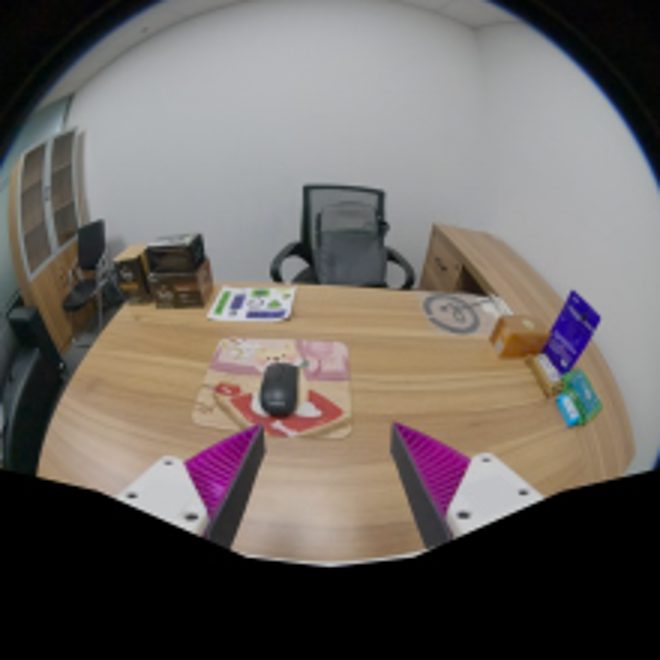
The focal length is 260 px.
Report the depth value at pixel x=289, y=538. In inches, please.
It's about 9.8in away.
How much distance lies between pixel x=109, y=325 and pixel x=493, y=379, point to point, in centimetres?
~94.2cm
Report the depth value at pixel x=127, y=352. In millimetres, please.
Close to 457mm.
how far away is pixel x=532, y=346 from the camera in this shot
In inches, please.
Pixel x=532, y=346 sits about 19.4in away.
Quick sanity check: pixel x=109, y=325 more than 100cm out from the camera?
No.
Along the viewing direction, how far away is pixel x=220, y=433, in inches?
Close to 14.1in.
